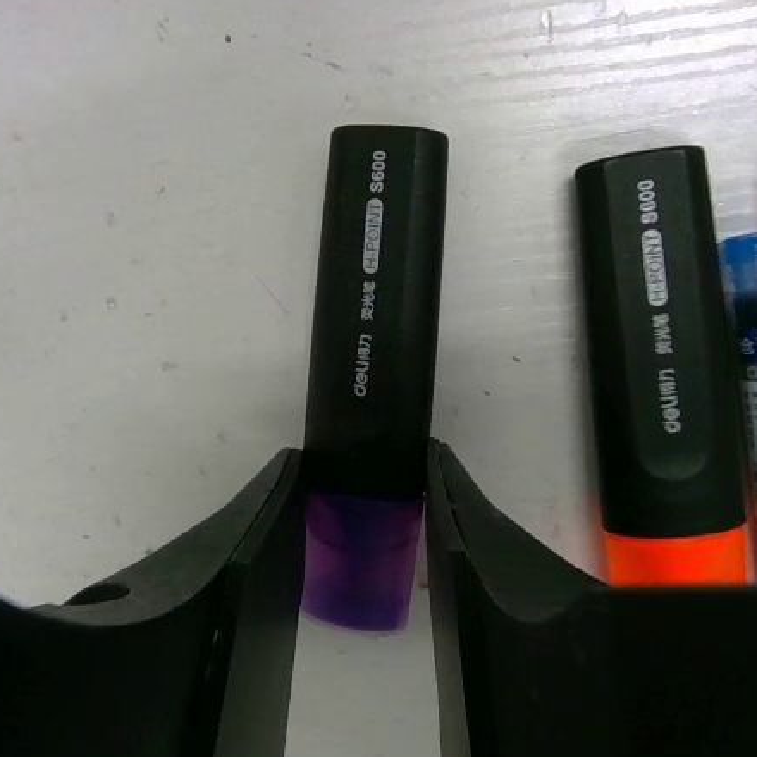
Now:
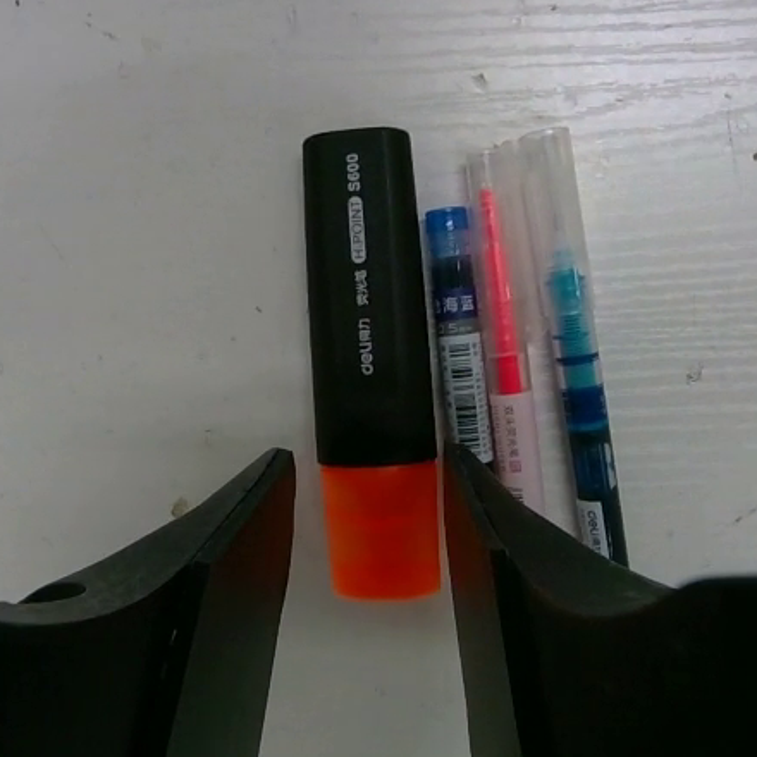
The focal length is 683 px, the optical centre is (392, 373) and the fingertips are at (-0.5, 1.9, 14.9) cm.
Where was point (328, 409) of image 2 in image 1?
[624, 473]
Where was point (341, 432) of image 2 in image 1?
[637, 498]
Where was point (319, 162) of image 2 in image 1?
[605, 192]
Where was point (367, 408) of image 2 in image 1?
[672, 470]
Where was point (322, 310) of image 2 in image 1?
[615, 362]
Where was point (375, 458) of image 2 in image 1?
[675, 526]
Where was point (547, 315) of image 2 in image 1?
out of view
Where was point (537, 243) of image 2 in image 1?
out of view
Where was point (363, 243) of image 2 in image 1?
[663, 283]
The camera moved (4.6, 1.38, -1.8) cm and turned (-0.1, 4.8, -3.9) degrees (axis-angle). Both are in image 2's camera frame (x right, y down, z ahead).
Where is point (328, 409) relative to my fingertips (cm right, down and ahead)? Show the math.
Match in image 1: (624, 473)
Lens distortion: small
Corrected for the turn = (624, 473) rotated by (0.1, -4.8, 3.9) degrees = (555, 483)
Parallax in x = 555 − 328 = 227 px
Pixels from centre = 555 − 392 = 163 px
Depth = (focal length × move right − pixels from centre × move ahead) / parallax = (683 × 4.6 − 163 × (-1.8)) / 227 = (3141.8 − (-293.4)) / 227 = 3435.2 / 227 = 15.1 cm
Right of the camera = (x − centre x) × depth / focal length = (328 − 392) × 15.1 / 683 = -1.4 cm
Down from the camera = (y − centre y) × depth / focal length = (409 − 373) × 15.1 / 683 = 0.8 cm
Offset = (right, down, depth) − fingertips = (-1.4, 0.8, 15.1) − (-0.5, 1.9, 14.9) = (-0.9, -1.1, 0.2) cm
Would closing now pinch that exact spot? maybe
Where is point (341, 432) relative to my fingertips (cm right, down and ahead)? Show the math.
Match in image 1: (637, 498)
Lens distortion: small
Corrected for the turn = (637, 498) rotated by (0.1, -4.8, 3.9) degrees = (565, 508)
Parallax in x = 565 − 341 = 224 px
Pixels from centre = 565 − 392 = 173 px
Depth = (focal length × move right − pixels from centre × move ahead) / parallax = (683 × 4.6 − 173 × (-1.8)) / 224 = (3141.8 − (-311.4)) / 224 = 3453.2 / 224 = 15.4 cm
Right of the camera = (x − centre x) × depth / focal length = (341 − 392) × 15.4 / 683 = -1.1 cm
Down from the camera = (y − centre y) × depth / focal length = (432 − 373) × 15.4 / 683 = 1.3 cm
Offset = (right, down, depth) − fingertips = (-1.1, 1.3, 15.4) − (-0.5, 1.9, 14.9) = (-0.6, -0.6, 0.5) cm
Would closing now pinch that exact spot? maybe
